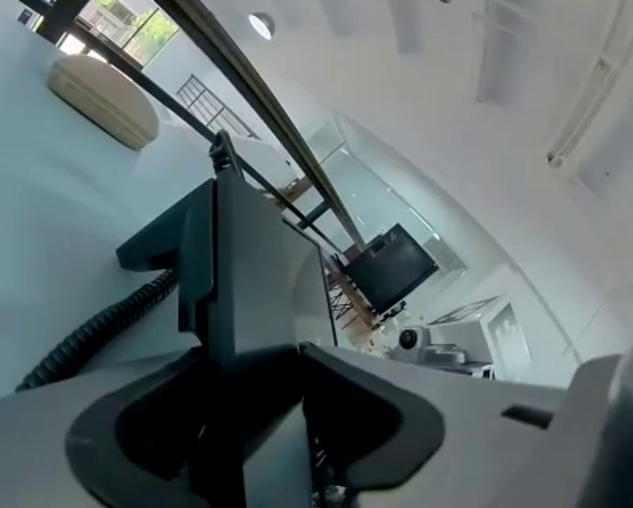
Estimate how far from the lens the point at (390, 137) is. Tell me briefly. 3.32 m.
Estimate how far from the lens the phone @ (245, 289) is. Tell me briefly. 0.10 m.
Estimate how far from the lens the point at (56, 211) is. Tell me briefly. 0.10 m.
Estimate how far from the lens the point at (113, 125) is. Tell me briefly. 0.19 m.
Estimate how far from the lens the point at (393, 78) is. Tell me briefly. 3.43 m.
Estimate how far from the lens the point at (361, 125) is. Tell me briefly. 3.50 m.
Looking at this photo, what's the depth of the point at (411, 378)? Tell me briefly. Close to 0.08 m.
